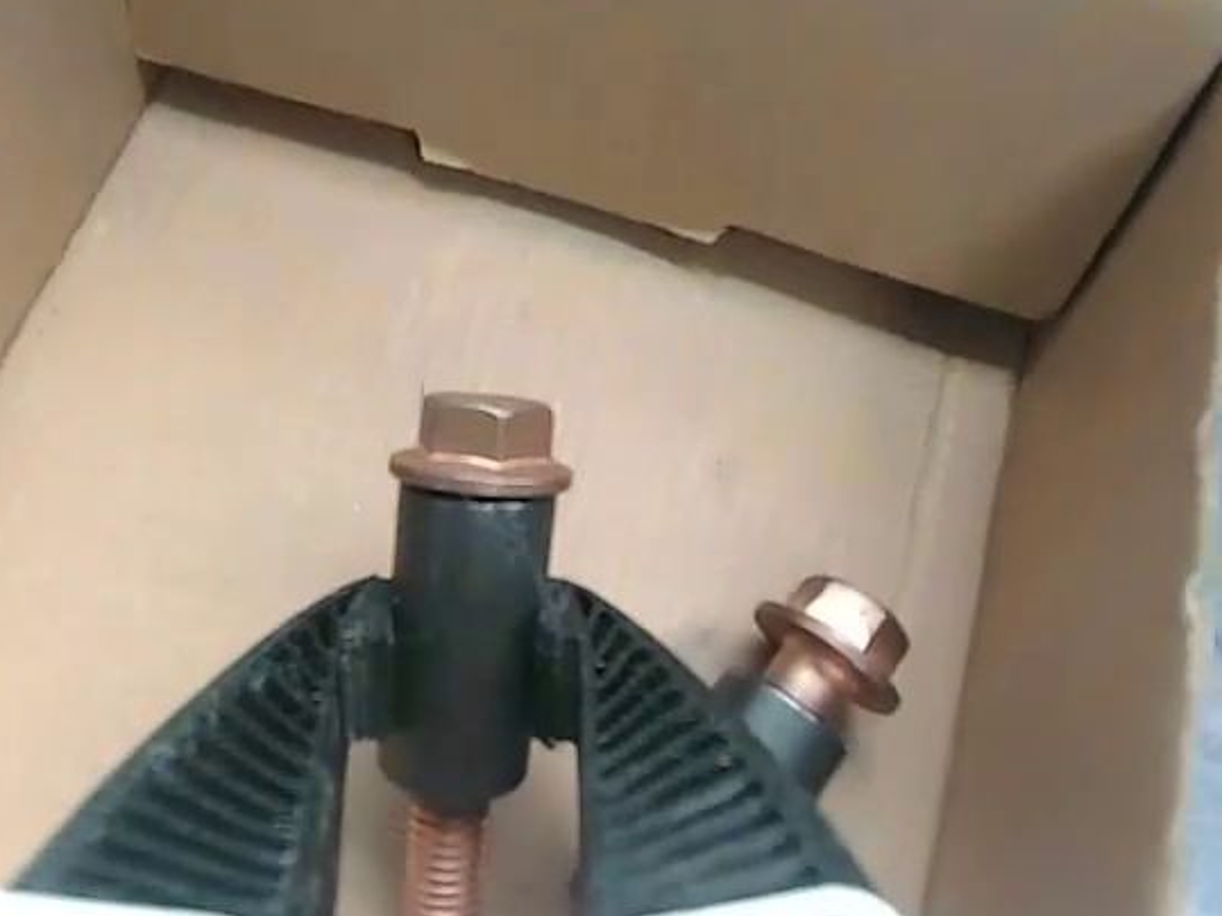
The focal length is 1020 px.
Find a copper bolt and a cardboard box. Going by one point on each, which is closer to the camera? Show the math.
Copper bolt: at (842, 642), depth ≈ 12.5 cm
Cardboard box: at (116, 314), depth ≈ 16.0 cm
Compare the depths: 12.5 < 16.0
Closer: copper bolt
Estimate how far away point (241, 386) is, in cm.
15.6
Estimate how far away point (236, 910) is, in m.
0.077
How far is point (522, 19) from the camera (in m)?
0.146
